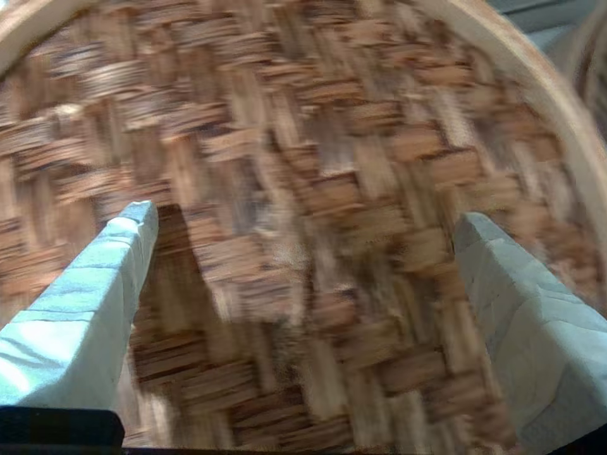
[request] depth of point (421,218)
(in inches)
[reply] About 6.0 inches.
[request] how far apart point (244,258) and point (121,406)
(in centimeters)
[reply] Approximately 6.1 centimeters.
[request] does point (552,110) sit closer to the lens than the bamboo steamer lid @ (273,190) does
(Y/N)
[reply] N.
